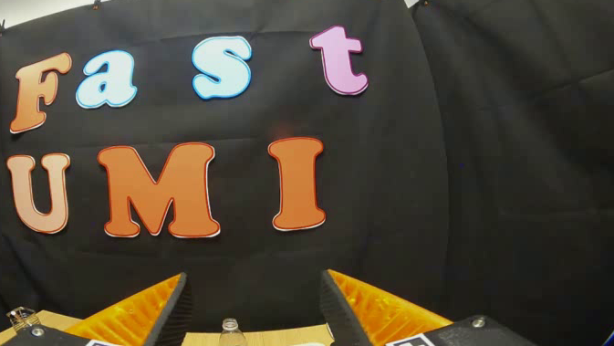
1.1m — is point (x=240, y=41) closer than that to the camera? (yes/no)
yes
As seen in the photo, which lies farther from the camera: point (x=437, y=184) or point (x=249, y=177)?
point (x=437, y=184)
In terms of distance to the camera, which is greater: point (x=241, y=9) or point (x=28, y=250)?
point (x=241, y=9)
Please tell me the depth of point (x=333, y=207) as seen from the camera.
roughly 0.857m
